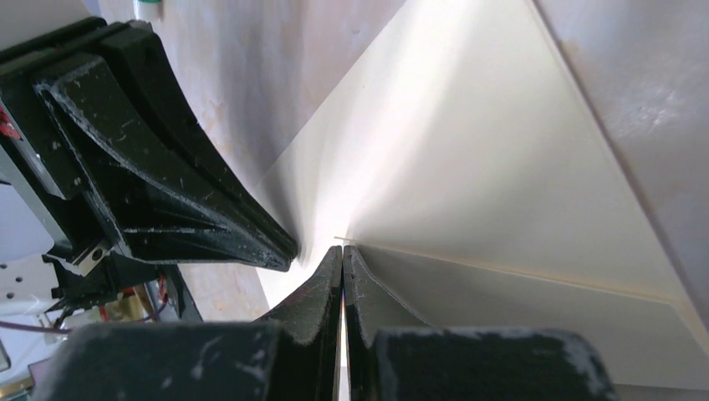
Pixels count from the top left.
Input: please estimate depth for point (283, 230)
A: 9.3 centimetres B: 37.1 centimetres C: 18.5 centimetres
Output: C
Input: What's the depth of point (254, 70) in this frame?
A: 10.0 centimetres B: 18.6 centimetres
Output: B
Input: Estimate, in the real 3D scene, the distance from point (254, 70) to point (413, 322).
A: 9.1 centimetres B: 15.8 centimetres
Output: B
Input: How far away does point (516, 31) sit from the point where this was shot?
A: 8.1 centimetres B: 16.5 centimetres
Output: A
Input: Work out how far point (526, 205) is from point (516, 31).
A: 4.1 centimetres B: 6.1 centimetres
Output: A
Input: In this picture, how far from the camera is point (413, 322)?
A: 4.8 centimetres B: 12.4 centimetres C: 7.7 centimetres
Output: C
